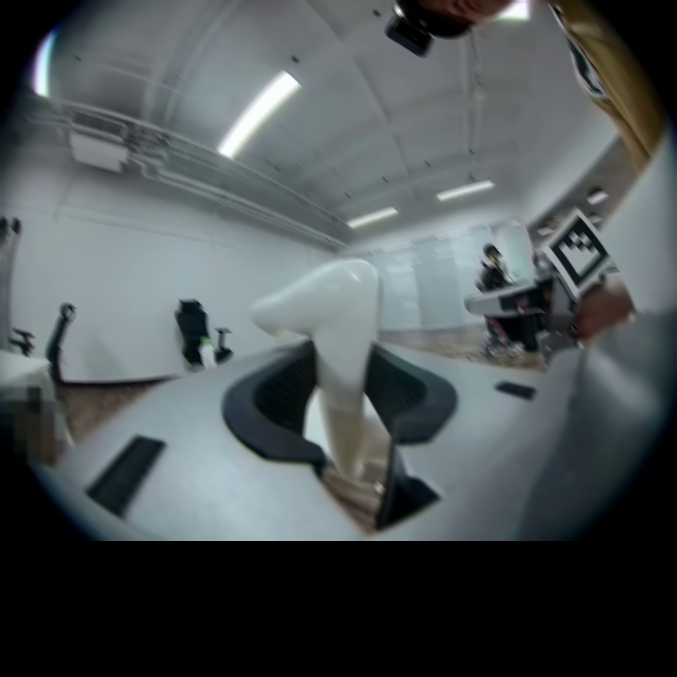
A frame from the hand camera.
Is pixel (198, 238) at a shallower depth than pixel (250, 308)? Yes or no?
yes
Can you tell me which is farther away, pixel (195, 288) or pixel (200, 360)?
pixel (195, 288)
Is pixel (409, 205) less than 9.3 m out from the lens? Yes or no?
yes
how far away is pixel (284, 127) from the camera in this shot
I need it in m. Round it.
approximately 2.0 m
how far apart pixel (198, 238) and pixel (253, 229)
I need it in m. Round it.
approximately 1.1 m
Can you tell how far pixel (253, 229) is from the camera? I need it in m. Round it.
approximately 3.0 m
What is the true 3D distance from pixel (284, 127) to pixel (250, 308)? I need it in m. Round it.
approximately 3.2 m
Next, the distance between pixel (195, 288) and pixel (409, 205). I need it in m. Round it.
approximately 5.4 m
